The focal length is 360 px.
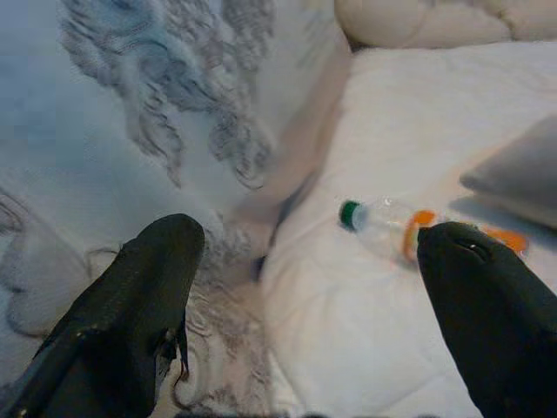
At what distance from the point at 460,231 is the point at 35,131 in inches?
7.06

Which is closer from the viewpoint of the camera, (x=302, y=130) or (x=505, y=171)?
(x=505, y=171)

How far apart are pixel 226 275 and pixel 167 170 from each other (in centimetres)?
11.3

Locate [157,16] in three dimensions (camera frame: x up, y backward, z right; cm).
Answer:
(13.4, -24.5, -8.7)

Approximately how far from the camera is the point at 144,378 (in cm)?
6.8

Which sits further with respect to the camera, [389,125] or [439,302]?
[389,125]

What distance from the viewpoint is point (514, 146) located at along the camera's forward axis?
376mm

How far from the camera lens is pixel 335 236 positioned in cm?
41.3

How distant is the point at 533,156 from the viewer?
35.3 centimetres

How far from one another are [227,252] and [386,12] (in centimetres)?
99.5

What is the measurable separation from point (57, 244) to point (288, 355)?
0.705 feet

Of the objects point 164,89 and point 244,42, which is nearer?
point 164,89

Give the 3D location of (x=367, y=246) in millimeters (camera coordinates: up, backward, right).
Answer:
(-40, -392, 95)

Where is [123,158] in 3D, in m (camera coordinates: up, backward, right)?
(0.030, -0.206, -0.093)

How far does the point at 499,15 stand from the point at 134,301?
1.30m

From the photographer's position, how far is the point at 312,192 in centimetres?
49.6

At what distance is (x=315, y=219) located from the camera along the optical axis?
17.59 inches

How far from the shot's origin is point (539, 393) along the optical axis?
0.06 metres

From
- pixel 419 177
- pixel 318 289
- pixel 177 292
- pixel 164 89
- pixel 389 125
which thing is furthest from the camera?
pixel 389 125

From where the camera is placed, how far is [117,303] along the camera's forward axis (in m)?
0.06

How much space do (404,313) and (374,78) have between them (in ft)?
2.26

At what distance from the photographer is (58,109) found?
0.568ft

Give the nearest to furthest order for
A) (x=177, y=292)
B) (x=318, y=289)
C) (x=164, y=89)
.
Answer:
1. (x=177, y=292)
2. (x=164, y=89)
3. (x=318, y=289)
